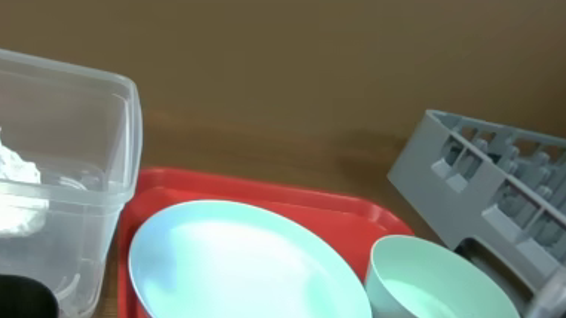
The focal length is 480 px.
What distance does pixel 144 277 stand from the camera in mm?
334

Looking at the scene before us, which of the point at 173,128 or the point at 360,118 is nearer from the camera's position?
the point at 173,128

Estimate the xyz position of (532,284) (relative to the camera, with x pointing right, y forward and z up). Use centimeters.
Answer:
(22.4, 45.9, -11.4)

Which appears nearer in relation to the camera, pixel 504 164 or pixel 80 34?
pixel 80 34

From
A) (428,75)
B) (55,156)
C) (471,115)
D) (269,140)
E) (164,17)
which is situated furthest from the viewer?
(471,115)

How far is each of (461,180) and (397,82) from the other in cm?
19.1

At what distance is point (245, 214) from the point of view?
0.433 metres

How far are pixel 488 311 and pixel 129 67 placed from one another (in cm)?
45.4

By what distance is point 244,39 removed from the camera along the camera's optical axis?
599 mm

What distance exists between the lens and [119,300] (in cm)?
30.5

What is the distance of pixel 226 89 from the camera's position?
624 mm

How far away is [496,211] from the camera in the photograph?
1.677 ft

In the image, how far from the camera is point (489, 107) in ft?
2.495

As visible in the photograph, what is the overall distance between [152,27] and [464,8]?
40.4 centimetres

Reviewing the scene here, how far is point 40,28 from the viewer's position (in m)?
0.521

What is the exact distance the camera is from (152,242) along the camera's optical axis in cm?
36.4

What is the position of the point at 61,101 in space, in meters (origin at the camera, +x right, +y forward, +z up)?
(-0.182, 0.378, 0.047)

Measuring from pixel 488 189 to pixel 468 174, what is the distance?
0.039 meters

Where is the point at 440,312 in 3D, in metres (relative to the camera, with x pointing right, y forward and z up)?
(0.133, 0.424, -0.132)

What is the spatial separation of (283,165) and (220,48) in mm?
164

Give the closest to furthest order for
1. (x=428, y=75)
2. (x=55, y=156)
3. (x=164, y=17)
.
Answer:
(x=55, y=156), (x=164, y=17), (x=428, y=75)

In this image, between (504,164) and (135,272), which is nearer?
(135,272)

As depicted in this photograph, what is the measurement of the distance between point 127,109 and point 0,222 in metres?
0.142
